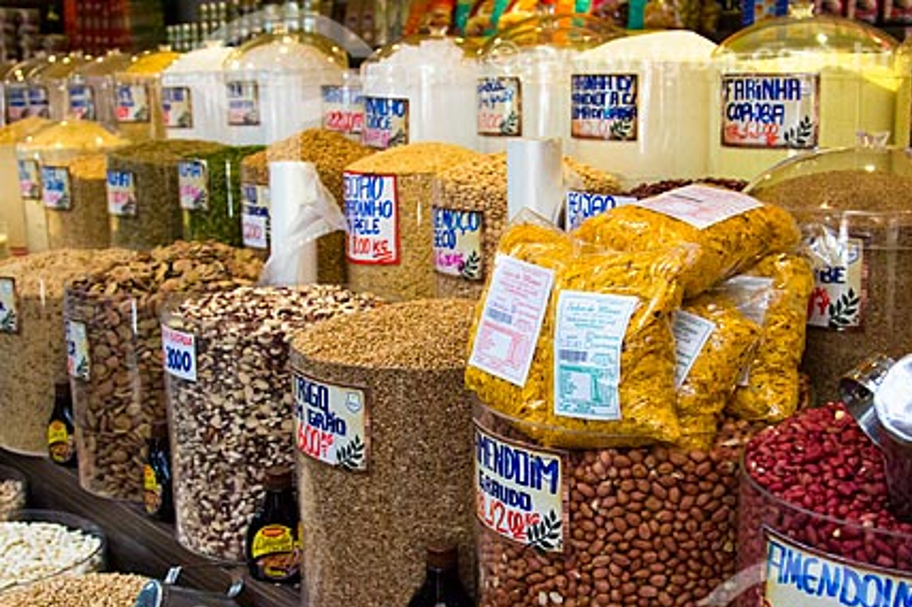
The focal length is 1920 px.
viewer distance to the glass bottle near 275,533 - 10 ft
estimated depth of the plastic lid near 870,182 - 8 ft
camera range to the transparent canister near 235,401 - 10 ft
